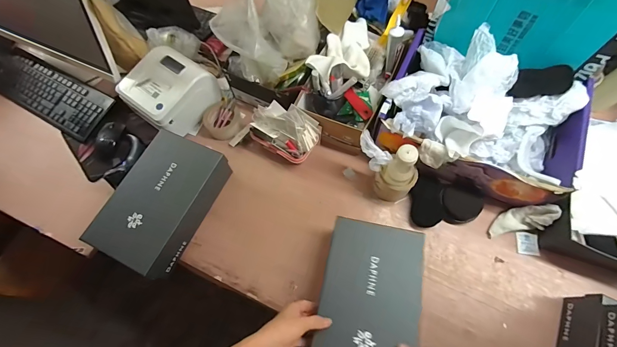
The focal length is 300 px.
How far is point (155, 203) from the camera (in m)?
0.66
